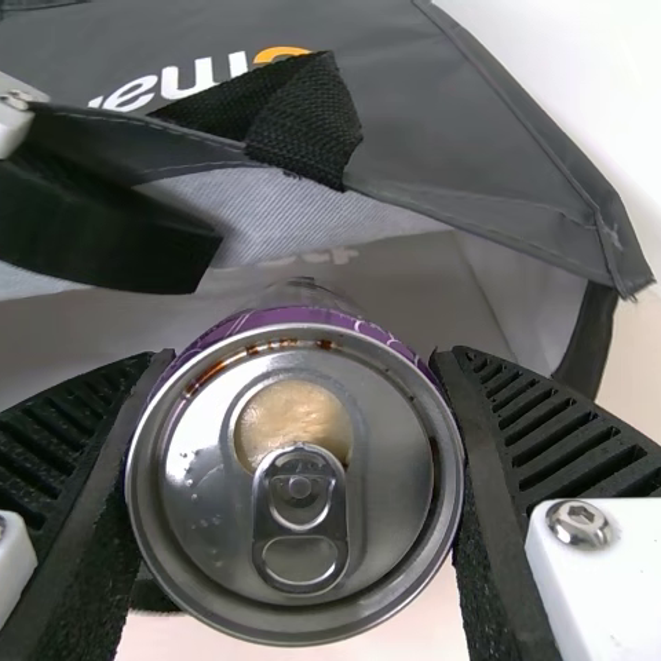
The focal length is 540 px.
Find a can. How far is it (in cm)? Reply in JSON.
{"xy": [295, 475], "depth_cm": 8.3}
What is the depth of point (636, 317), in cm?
41.3
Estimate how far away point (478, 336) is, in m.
0.400
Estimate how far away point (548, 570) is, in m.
0.060
